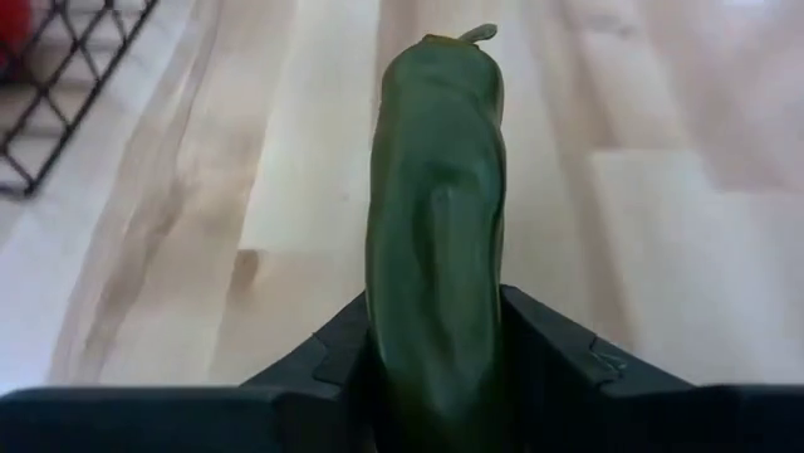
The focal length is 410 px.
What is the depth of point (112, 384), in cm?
12.4
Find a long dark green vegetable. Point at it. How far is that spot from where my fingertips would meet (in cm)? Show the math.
Where the fingertips would meet: pixel (443, 301), depth ≈ 11.0 cm
Long dark green vegetable: pixel (434, 240), depth ≈ 7.9 cm
Ahead = object depth - fingertip depth = 7.9 - 11.0 = -3.1 cm
Right of the fingertips ≈ -0.5 cm
Down from the fingertips ≈ -1.7 cm
Straight-line distance = sqrt(ahead^2 + right^2 + down^2) = sqrt((-3.1)^2 + (-0.5)^2 + (-1.7)^2) = 3.6 cm
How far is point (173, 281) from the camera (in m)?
0.140
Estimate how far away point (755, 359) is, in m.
0.122
